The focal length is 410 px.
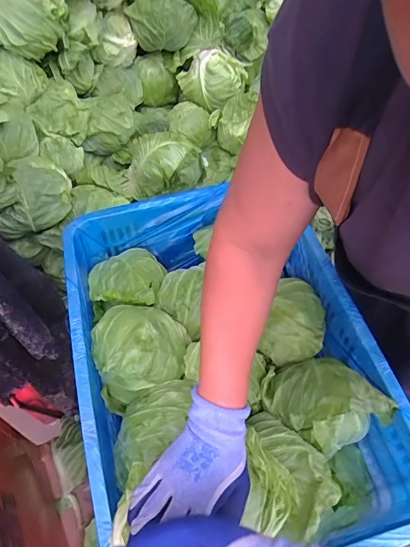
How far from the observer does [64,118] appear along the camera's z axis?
3.216 ft

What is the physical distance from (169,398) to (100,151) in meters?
0.75

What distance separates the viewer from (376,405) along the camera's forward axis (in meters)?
0.54

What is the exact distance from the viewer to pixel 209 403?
1.474 ft

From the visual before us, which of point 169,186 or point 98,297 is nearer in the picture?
point 98,297

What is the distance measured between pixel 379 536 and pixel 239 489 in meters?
0.19

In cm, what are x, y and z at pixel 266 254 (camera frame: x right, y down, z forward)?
(6.4, -2.0, 42.8)

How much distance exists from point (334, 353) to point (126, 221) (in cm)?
43.6

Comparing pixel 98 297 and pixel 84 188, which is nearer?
pixel 98 297

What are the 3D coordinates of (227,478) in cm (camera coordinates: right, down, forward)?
(2.4, 21.4, 42.2)

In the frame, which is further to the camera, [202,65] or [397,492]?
[202,65]

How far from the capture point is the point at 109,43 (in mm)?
1039

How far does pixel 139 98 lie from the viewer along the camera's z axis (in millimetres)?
1194

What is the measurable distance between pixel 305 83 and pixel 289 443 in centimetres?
46.4

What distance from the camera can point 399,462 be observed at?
0.57 m

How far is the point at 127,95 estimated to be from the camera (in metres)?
1.15

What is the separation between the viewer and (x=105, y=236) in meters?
0.76

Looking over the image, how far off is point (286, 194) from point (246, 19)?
1.05 m

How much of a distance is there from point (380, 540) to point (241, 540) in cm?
23.6

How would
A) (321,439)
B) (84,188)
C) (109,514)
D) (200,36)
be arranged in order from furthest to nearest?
(200,36), (84,188), (321,439), (109,514)

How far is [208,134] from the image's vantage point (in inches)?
45.19

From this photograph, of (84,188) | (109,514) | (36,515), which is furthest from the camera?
(36,515)

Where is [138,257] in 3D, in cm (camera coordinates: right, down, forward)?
(-12.5, -2.9, 76.0)
